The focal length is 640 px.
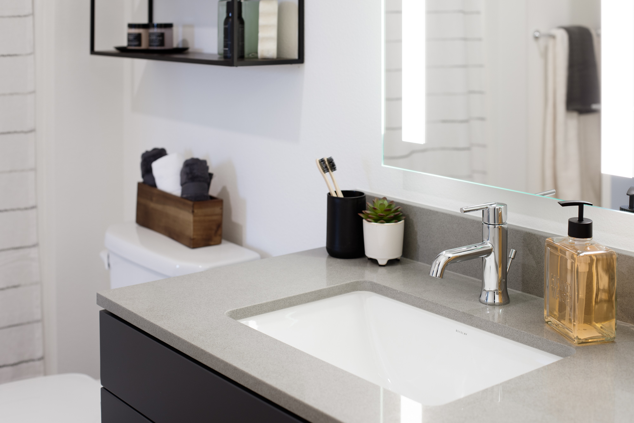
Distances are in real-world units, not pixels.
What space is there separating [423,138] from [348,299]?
333 millimetres

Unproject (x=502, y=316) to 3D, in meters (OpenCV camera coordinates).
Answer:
(0.29, 0.16, 0.99)

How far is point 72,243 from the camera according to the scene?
2.09m

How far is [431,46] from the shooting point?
3.85 feet

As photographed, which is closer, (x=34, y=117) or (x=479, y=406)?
(x=479, y=406)

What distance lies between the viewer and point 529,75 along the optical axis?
1.03 m

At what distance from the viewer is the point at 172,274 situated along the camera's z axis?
1505 mm

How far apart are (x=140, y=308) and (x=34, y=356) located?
1.26 metres

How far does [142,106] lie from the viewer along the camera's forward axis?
2.02 m

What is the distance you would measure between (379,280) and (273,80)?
611mm

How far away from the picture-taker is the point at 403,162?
125 cm

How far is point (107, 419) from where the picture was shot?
112cm

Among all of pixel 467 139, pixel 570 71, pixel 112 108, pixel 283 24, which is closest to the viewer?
pixel 570 71

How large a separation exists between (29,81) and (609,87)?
5.44 feet

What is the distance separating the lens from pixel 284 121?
1.52m

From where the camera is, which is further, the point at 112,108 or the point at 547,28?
the point at 112,108

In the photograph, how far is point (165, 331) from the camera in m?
0.95

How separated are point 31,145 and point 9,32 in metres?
0.34

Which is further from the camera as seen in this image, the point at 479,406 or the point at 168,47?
the point at 168,47

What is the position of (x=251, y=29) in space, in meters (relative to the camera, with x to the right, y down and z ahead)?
(-0.15, -0.41, 1.47)

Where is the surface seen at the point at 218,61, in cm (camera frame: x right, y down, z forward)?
(-21, -32, 137)

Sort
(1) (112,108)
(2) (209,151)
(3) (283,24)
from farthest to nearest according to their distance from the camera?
(1) (112,108) → (2) (209,151) → (3) (283,24)

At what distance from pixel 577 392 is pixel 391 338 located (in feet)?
1.26
